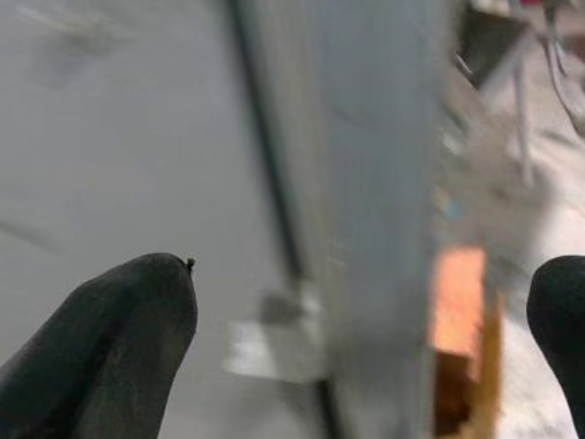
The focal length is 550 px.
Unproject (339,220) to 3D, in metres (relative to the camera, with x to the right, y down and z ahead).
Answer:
(0.013, 0.000, 0.147)

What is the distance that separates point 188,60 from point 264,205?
43mm

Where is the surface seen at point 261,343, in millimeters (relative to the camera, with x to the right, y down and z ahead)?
(-11, 46, 200)

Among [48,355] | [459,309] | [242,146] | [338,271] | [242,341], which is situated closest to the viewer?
[48,355]

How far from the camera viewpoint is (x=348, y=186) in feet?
0.458

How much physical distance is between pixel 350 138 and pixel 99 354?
80 mm

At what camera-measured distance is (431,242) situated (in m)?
0.155

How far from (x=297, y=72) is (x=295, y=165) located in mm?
25

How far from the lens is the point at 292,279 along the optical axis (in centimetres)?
16.8

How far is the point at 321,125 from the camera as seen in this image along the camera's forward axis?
12.6cm

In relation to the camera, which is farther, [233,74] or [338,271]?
[338,271]

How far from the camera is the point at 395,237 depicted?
0.153m

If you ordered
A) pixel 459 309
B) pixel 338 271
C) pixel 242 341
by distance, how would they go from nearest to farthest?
pixel 338 271
pixel 242 341
pixel 459 309

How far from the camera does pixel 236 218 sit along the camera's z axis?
152 mm

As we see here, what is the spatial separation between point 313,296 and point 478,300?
2.178ft

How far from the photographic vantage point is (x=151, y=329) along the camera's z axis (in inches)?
3.31

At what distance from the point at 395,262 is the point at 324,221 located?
2.9 centimetres

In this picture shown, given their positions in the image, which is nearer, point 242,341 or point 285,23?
point 285,23

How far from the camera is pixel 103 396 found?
0.067 m

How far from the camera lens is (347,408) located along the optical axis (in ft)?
0.733

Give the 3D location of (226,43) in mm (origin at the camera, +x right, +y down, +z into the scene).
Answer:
(-13, -36, 115)

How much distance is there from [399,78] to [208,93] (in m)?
0.042

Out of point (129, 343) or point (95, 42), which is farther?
point (95, 42)
